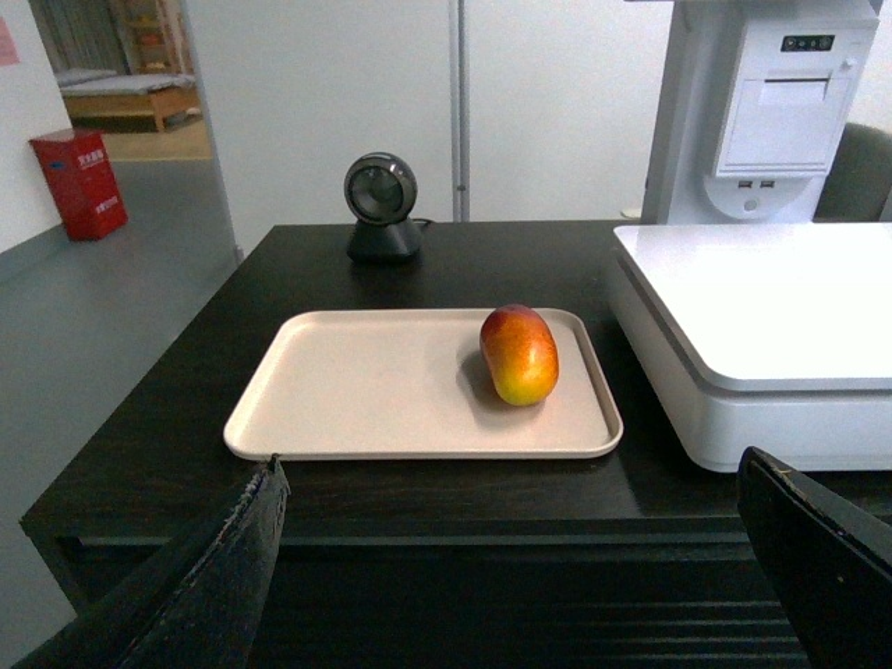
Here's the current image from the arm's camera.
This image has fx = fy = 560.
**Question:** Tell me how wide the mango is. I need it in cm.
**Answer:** About 6.1 centimetres

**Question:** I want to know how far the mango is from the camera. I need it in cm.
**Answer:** About 44.7 centimetres

